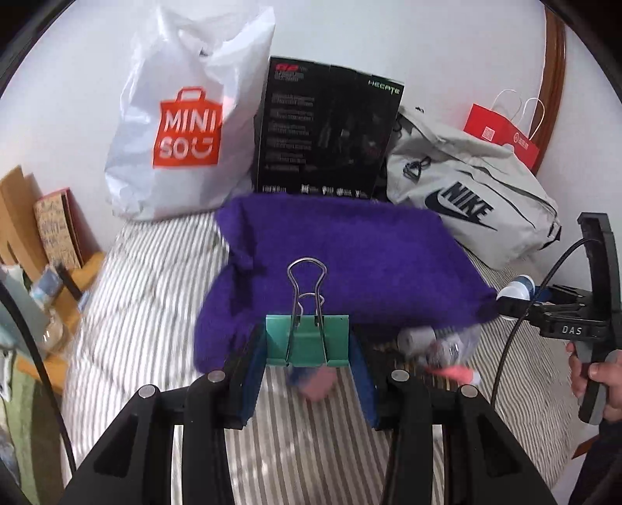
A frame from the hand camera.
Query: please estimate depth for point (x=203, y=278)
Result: About 0.256 metres.
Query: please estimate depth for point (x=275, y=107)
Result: About 0.281 metres.
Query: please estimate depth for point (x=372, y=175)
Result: About 0.391 metres.
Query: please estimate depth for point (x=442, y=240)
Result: About 0.346 metres.
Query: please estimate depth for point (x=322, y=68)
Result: About 0.244 metres.
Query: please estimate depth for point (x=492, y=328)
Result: About 0.259 metres.
